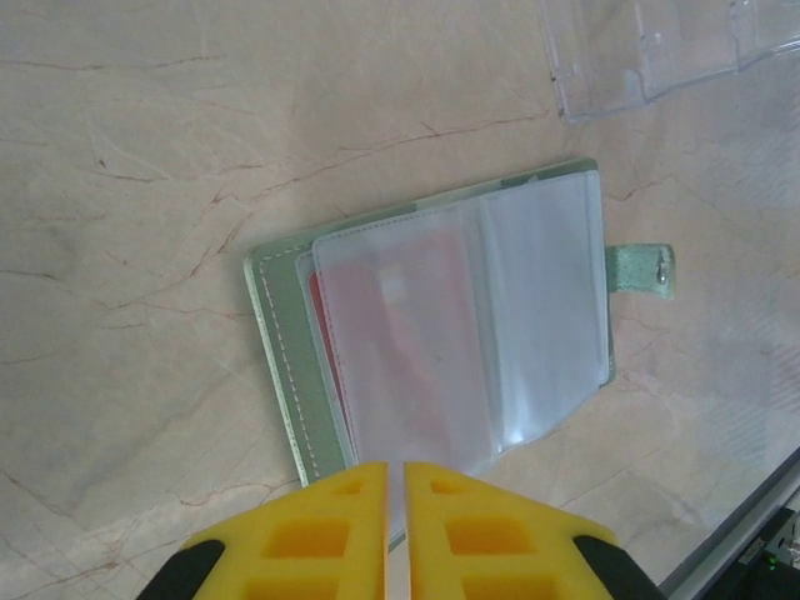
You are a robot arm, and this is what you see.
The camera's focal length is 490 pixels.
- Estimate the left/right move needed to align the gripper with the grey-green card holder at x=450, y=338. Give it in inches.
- 0.7 inches to the right.
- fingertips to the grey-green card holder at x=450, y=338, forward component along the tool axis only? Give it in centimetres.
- Approximately 7.0 centimetres.
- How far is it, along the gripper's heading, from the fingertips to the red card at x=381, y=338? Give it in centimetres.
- Approximately 5.6 centimetres.
